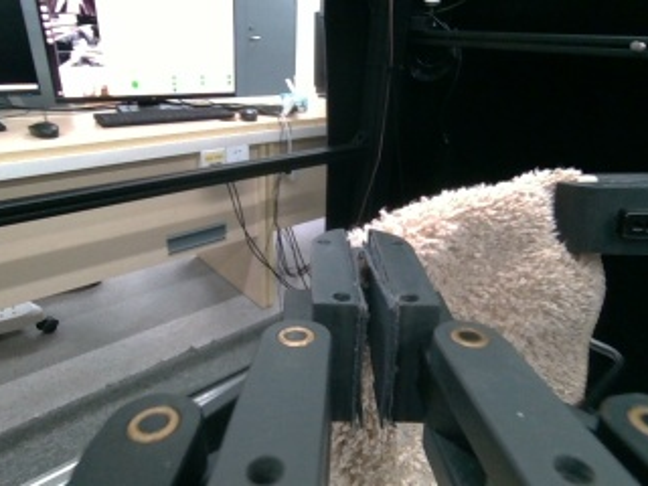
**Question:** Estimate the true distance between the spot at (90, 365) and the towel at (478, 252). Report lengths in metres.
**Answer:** 1.568 metres.

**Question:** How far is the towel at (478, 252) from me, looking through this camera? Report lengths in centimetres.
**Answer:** 15.4 centimetres.

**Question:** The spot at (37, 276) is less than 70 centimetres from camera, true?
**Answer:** No.

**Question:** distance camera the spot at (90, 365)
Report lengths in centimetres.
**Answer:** 142.4 centimetres.

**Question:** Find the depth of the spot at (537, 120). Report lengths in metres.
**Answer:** 1.166 metres.

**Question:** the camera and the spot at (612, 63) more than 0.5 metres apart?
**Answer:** Yes.

